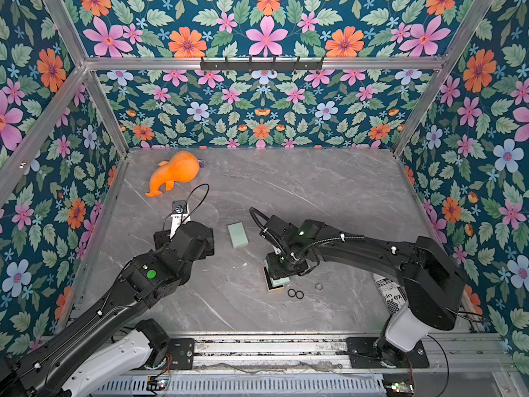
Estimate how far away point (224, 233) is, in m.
0.984
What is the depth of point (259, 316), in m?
0.818
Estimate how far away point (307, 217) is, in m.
1.027
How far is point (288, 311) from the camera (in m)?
0.826
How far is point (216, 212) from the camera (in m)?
1.035
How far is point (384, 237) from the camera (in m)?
0.976
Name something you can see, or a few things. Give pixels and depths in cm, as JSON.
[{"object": "aluminium base rail", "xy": [281, 352], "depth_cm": 76.6}]
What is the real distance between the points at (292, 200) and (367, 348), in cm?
50.3
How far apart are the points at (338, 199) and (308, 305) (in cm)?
40.8
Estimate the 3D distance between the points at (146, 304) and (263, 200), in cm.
63.5
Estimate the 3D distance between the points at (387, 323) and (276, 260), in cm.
29.4
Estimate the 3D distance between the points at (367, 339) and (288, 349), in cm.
21.1
